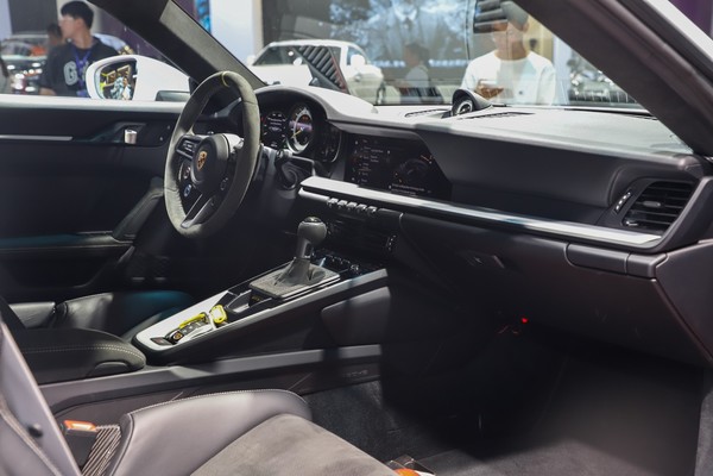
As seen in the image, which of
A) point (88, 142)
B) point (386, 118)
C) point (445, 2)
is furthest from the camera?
point (445, 2)

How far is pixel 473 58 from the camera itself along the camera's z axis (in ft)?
14.5

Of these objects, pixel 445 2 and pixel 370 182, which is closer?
pixel 370 182

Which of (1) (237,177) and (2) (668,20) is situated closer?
(2) (668,20)

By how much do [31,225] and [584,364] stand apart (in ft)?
6.95

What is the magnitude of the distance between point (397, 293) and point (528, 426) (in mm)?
656

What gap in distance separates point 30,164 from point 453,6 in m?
9.20

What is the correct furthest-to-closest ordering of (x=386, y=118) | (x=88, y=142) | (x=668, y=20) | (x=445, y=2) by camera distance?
(x=445, y=2) → (x=88, y=142) → (x=386, y=118) → (x=668, y=20)

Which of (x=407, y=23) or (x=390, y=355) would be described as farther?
(x=407, y=23)

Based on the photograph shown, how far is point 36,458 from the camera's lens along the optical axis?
99cm

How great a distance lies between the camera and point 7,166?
10.4 ft

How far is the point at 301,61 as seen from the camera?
17.5ft

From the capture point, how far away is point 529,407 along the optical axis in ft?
8.95

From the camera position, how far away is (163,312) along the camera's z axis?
107 inches

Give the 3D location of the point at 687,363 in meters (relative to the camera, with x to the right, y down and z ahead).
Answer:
(0.89, 0.34, 2.22)

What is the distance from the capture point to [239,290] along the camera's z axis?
2.47 m

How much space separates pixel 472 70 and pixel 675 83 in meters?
2.82

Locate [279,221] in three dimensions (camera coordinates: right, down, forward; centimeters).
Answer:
(-24, -5, 262)

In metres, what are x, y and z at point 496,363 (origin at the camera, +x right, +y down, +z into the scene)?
(0.47, 0.42, 2.74)

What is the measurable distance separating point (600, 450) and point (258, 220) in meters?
1.27

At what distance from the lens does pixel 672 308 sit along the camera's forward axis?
6.10ft

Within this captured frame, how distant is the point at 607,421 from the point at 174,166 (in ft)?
5.17

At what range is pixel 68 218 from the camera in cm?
325
